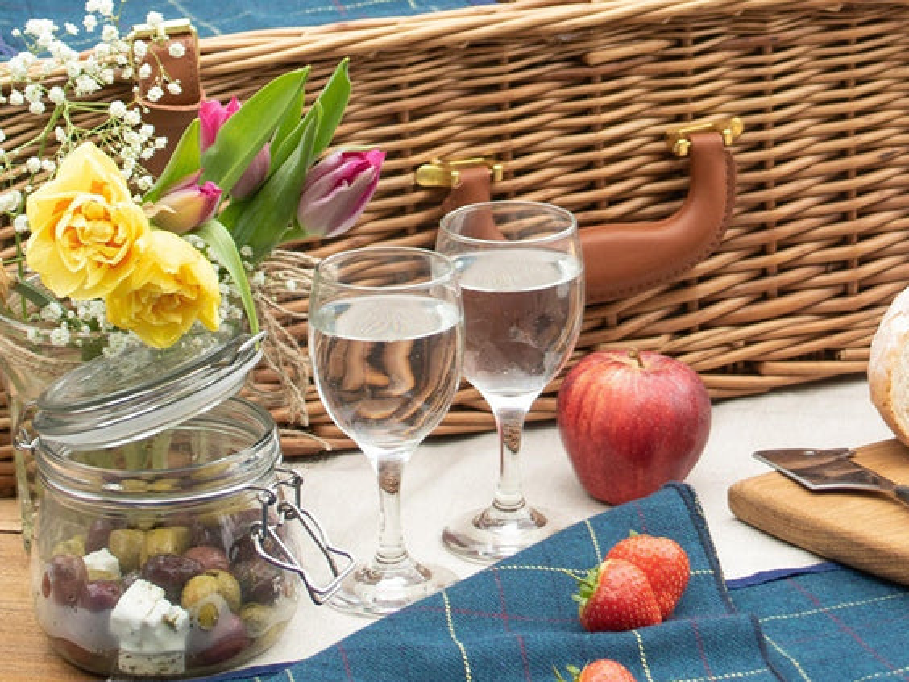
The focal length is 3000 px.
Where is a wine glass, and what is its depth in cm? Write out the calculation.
Pixel: (387, 392)
Endpoints: (384, 245), (387, 613)
Apparent span = √((387 − 384)² + (613 − 245)²) = 368 px
Actual span ≈ 14.4 cm
Depth = focal length × actual span / apparent span = 3000 × 14.4 / 368 = 117.4 cm
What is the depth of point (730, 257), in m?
1.41
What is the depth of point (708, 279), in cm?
140.4
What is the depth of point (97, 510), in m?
1.17
